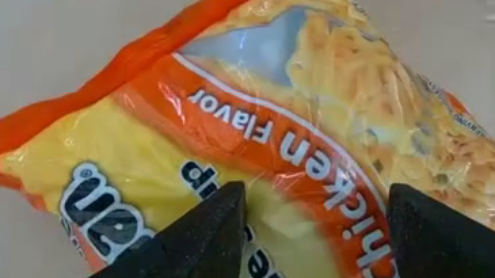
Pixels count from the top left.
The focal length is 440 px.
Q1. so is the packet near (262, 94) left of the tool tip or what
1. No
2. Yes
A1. 2

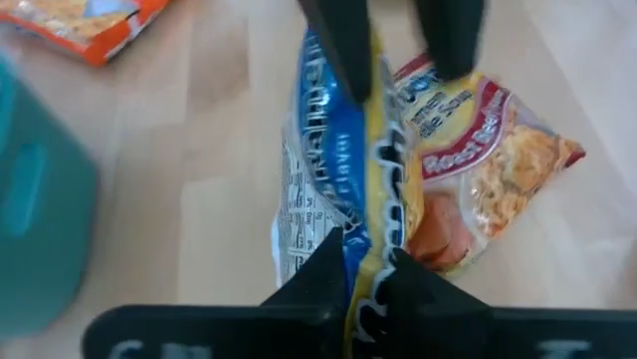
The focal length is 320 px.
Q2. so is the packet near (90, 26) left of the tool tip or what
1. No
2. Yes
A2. 2

